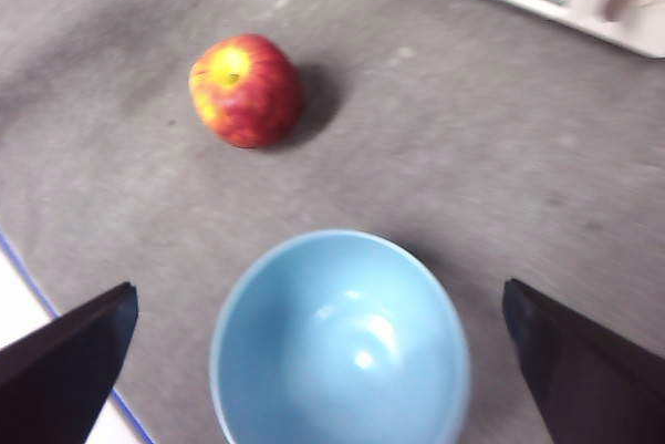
How much should the end effector move right or left, up or down, and forward or back to get to the apple at (246, 86), in millimetres? Tell me briefly.
=> Approximately 46 mm left, 12 mm up and 207 mm forward.
What lateral offset separates the blue bowl at (339, 341) from the gripper's fingertips, in millimetres? Reply in plain English.
=> 11 mm right to line up with the blue bowl at (339, 341).
Estimate how much forward motion is left before the fingertips draw even with the blue bowl at (339, 341). In millimetres, please. Answer in a sentence.
=> I'd say 131 mm.
